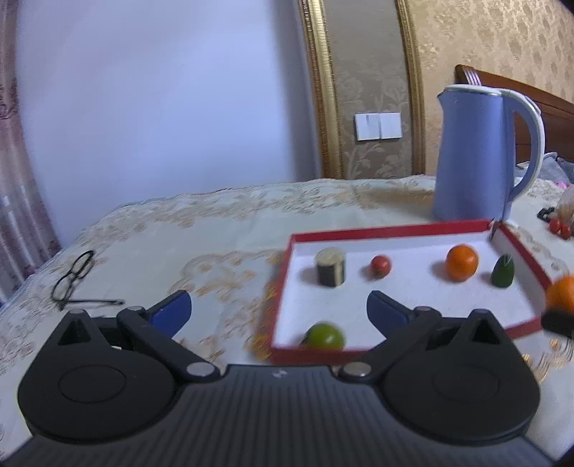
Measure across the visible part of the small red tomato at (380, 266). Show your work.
Physical size ≈ 2.7 cm
Edges: (380, 255), (380, 278)
Size in pixels = 278 - 255 = 23 px
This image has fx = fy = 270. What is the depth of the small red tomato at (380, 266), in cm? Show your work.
Depth = focal length * physical size / size in pixels = 270 * 2.7 / 23 = 31.7 cm
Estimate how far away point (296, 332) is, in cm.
25.3
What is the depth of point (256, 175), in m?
0.959
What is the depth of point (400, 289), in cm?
27.8
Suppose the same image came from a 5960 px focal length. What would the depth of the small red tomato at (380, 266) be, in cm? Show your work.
Depth = focal length * physical size / size in pixels = 5960 * 2.7 / 23 = 699.7 cm
